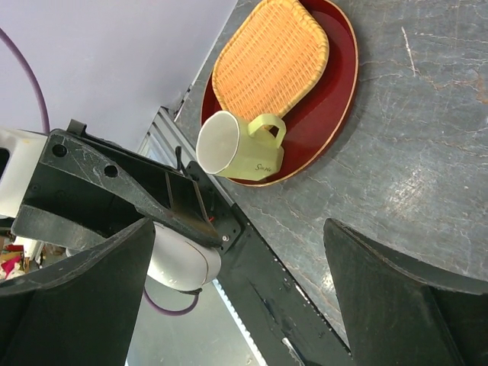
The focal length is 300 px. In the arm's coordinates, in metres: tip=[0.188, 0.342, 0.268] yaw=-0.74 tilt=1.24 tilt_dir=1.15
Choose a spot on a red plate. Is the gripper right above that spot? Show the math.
Red plate: pixel (314, 122)
Where the gripper would land: (394, 242)
Error right in the picture ≈ -0.082 m
Error up in the picture ≈ 0.171 m
Picture right, in the arm's axes = (cos(yaw), sin(yaw)) = (cos(-0.74), sin(-0.74)) = (0.738, -0.674)
Picture up, in the arm's axes = (-sin(yaw), cos(yaw)) = (0.674, 0.738)
Move = error right × picture right + error up × picture up = -0.082 × (0.738, -0.674) + 0.171 × (0.674, 0.738) = (0.055, 0.181) m
New position = tip + move = (0.188, 0.342) + (0.055, 0.181) = (0.243, 0.523) m
Length of the move = √(0.055² + 0.181²) = 0.189 m
Lined up (within 0.02 m)? 0.189 ≥ 0.02, so no
